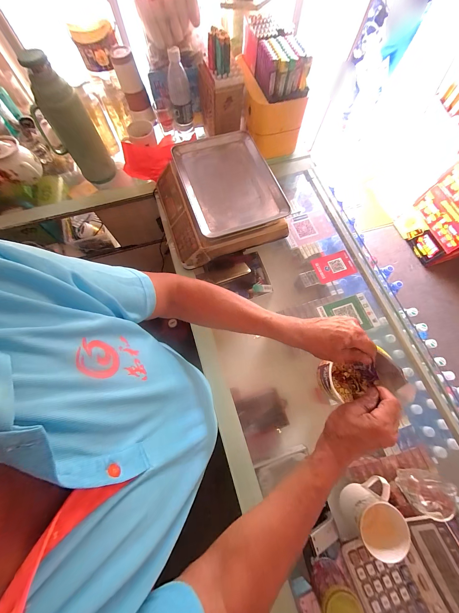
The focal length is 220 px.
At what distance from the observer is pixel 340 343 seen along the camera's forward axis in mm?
349

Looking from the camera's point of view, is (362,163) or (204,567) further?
(362,163)

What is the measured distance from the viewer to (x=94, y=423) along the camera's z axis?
0.613ft

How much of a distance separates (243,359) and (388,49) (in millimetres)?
1735

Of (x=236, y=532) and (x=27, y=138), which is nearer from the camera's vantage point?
(x=236, y=532)

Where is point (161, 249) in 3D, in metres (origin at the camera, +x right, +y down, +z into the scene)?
(-0.293, -0.247, 0.954)

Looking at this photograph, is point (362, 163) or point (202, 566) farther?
point (362, 163)

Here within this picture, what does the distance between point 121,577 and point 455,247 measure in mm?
2052

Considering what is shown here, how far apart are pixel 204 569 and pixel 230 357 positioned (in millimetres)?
615

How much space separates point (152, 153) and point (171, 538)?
87.9cm

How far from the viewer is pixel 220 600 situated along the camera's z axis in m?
0.25

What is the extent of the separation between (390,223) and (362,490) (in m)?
1.88

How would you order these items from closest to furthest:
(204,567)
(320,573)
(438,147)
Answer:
(204,567), (320,573), (438,147)

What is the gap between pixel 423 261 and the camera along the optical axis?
64.70 inches

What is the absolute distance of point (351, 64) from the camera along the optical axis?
1.18m

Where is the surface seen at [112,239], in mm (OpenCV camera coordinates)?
(-466, -267, 878)

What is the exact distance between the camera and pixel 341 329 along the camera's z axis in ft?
1.15

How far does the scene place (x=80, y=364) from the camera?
19.9 centimetres

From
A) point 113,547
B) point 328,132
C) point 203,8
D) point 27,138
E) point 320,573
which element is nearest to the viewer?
point 113,547

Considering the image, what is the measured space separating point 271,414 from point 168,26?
1125 millimetres

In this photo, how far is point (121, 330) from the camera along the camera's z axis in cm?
26.0

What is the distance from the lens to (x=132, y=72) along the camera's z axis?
683 millimetres

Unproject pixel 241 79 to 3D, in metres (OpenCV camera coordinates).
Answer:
(0.034, -0.620, 0.604)
